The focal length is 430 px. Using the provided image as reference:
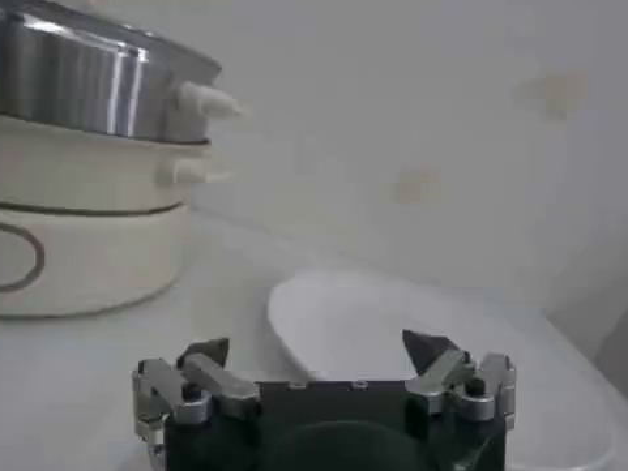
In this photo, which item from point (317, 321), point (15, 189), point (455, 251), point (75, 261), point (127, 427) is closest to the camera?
point (127, 427)

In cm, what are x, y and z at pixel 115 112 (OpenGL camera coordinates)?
(-13.8, 8.5, -29.0)

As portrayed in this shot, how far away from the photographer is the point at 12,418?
228 millimetres

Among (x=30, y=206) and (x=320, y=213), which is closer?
(x=30, y=206)

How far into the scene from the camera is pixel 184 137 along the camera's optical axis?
1.166 ft

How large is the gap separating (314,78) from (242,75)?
0.374ft

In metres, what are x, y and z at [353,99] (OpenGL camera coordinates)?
(0.059, 0.207, -0.654)

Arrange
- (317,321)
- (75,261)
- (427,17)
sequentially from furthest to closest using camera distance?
(427,17) > (317,321) > (75,261)

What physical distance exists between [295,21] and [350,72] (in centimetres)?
11.2

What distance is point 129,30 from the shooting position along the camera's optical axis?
282mm

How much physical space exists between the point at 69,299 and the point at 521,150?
2.029 feet

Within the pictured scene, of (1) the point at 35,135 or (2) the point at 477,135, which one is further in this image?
(2) the point at 477,135

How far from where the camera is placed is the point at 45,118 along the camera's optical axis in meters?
0.266

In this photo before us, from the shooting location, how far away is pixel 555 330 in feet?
2.071

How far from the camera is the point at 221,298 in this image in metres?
0.439

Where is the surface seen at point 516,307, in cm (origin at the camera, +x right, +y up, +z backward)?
(32.3, -11.5, -68.9)

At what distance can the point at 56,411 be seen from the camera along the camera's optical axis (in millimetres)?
241

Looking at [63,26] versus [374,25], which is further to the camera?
[374,25]

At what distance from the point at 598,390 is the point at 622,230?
0.302 metres

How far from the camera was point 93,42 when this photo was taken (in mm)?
268

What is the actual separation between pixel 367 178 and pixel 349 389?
0.567 meters

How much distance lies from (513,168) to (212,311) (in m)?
0.498

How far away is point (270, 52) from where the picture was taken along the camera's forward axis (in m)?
0.653
